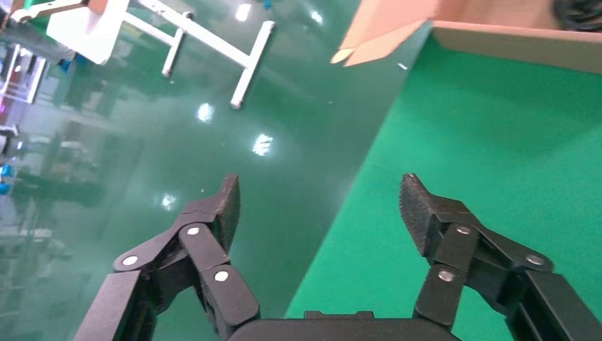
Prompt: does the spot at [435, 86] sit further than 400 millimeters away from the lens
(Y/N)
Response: N.

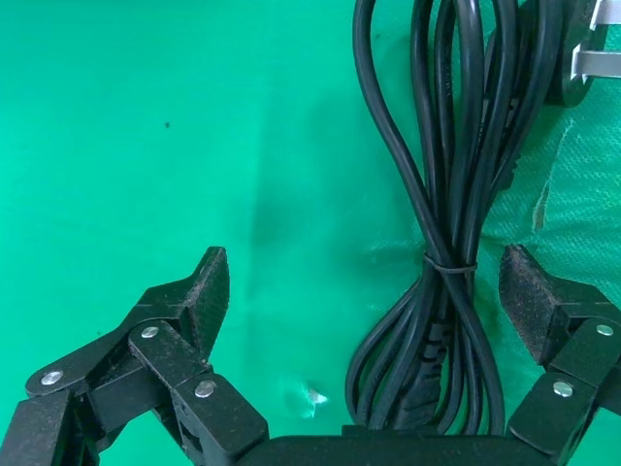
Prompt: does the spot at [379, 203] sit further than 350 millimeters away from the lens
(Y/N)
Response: N.

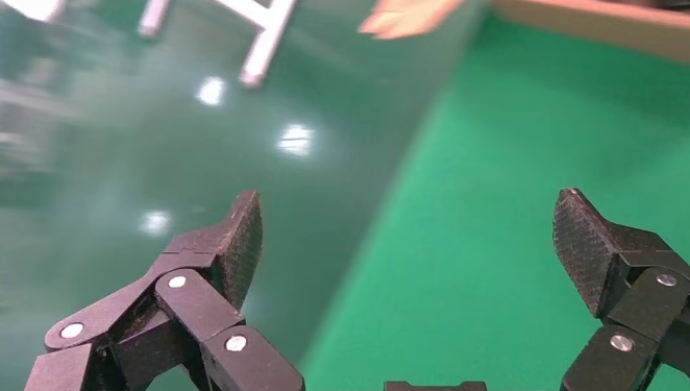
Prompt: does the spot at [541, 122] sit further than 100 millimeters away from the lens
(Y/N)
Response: Y.

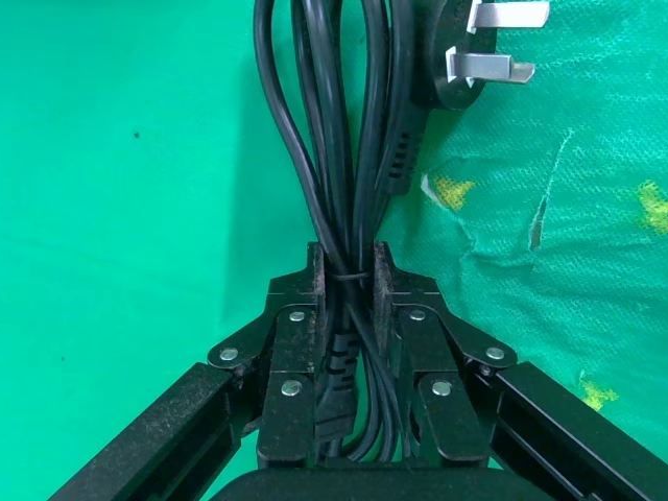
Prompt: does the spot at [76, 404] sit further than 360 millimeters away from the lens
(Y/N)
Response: N.

